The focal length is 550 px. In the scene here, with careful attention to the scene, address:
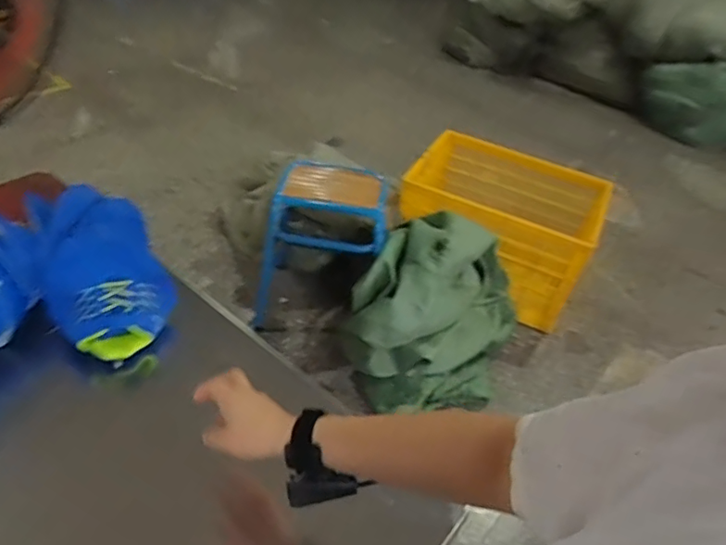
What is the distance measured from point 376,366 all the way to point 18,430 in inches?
39.31

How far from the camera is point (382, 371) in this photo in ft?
5.317

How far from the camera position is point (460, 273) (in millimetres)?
1716

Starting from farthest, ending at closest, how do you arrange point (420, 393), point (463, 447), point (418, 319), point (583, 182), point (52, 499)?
1. point (583, 182)
2. point (420, 393)
3. point (418, 319)
4. point (52, 499)
5. point (463, 447)

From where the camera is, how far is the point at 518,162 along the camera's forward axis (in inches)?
85.35

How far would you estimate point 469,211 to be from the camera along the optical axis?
73.81 inches

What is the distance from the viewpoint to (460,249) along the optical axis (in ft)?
5.538

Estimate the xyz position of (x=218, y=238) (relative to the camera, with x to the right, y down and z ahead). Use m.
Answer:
(-0.596, -0.139, 2.259)

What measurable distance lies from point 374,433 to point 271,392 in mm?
343

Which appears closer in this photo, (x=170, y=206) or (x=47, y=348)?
(x=47, y=348)

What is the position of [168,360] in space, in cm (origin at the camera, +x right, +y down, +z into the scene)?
(-29.0, 13.1, 82.0)

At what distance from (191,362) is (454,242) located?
1.001 meters

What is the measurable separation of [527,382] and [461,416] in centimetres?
145.5

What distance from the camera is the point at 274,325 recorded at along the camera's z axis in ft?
6.113

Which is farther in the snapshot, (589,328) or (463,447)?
(589,328)

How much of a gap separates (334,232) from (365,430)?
1391mm

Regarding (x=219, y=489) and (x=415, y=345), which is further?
(x=415, y=345)

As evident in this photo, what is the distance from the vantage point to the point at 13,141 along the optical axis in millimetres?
2312

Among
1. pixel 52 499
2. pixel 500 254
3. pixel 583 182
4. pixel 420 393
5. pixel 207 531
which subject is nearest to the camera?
pixel 52 499

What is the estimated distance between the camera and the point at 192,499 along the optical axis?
2.674 feet

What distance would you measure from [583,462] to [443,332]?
1.364m

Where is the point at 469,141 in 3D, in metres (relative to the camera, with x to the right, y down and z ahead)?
(0.426, -0.526, 2.214)

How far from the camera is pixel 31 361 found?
0.761 meters
